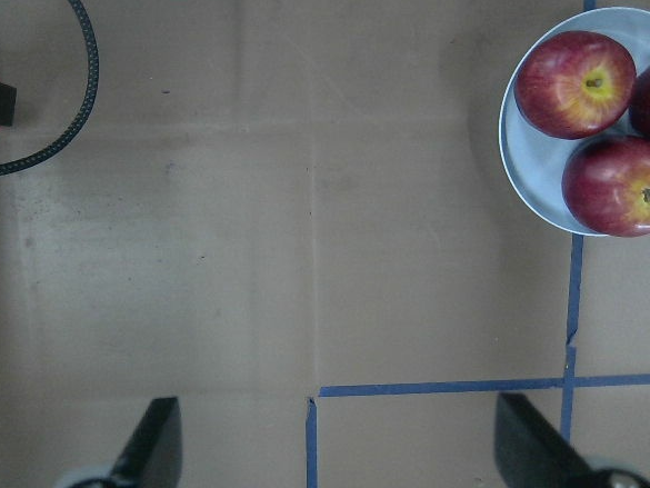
> Taking the gripper as zero, is the apple at <575, 82>'s sideways error toward the camera's right or left?
right
> For a grab at the centre of this view, which way would the grab be too far relative to the plate at <535, 157>, right or left?
left
> If you counted objects on each side of the photo's vertical midline, which side's count, left or right, would leave out the apple at <575, 82>?
left
